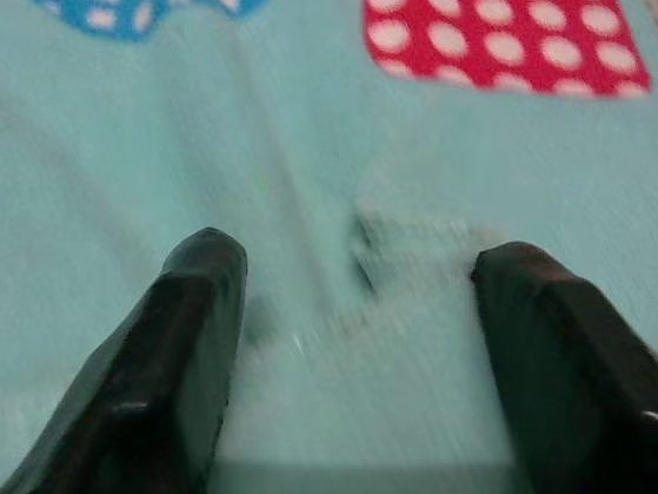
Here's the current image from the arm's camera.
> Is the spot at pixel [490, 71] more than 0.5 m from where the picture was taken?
no
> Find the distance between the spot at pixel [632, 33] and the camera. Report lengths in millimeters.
243 mm
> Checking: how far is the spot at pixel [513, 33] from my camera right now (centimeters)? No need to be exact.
23 cm
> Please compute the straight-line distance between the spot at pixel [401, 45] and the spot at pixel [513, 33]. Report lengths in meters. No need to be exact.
0.06 m
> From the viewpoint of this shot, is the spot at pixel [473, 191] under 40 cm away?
yes
